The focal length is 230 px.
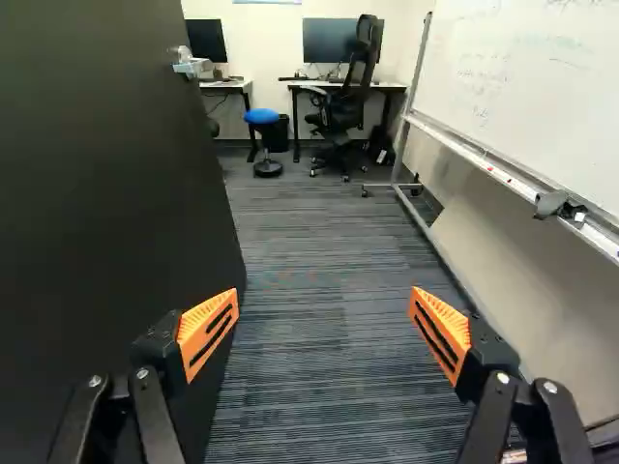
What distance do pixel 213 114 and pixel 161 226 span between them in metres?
3.059

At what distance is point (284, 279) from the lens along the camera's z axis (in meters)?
1.335

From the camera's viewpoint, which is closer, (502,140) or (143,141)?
(143,141)

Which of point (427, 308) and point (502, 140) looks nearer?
point (427, 308)

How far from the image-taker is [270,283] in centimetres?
131.0

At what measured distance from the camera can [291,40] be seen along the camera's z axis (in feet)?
8.187

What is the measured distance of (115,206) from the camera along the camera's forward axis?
1.213 ft

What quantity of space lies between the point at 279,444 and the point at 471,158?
137.5 cm

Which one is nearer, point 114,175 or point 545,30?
point 114,175

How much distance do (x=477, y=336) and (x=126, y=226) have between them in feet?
1.646

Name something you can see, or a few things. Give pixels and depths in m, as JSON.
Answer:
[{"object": "whiteboard", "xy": [522, 77], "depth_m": 0.810}, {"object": "blue stool", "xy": [264, 122], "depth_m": 2.058}, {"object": "office chair", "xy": [339, 107], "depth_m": 2.075}, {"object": "door", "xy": [107, 232], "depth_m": 0.355}]

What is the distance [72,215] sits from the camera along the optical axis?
0.965ft

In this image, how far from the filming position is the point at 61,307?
0.909 feet

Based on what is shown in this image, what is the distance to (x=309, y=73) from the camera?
2.654 meters

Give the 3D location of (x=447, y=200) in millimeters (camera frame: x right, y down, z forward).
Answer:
(992, -318, 1763)

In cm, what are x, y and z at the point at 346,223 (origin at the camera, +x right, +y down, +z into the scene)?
(22.2, -14.1, 178.2)

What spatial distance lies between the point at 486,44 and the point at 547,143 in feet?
1.929

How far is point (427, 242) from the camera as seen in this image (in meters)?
1.622
